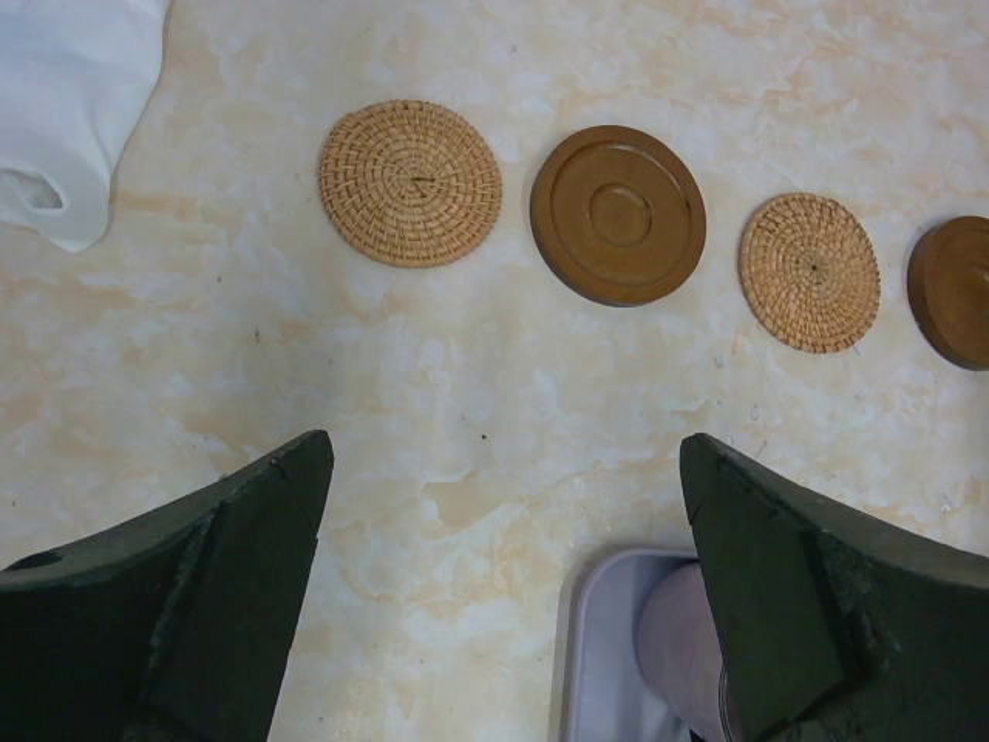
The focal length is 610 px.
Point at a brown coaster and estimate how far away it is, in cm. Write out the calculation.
Pixel: (615, 204)
Edge pixels: (618, 127), (618, 305)
Size in the image = 305 − 127 = 178 px
Real size ≈ 10.9 cm
Distance from the camera = focal length × real size ÷ size in the image = 610 × 10.9 ÷ 178 = 37.4 cm
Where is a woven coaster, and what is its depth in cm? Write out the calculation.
Pixel: (410, 178)
Edge pixels: (319, 183), (499, 183)
Size in the image = 499 − 319 = 180 px
Real size ≈ 9.9 cm
Distance from the camera = focal length × real size ÷ size in the image = 610 × 9.9 ÷ 180 = 33.5 cm
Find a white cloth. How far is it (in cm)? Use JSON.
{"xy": [81, 61], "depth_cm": 28.7}
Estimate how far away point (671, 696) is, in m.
0.29
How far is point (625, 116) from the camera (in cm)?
37.5
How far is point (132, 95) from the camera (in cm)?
29.7
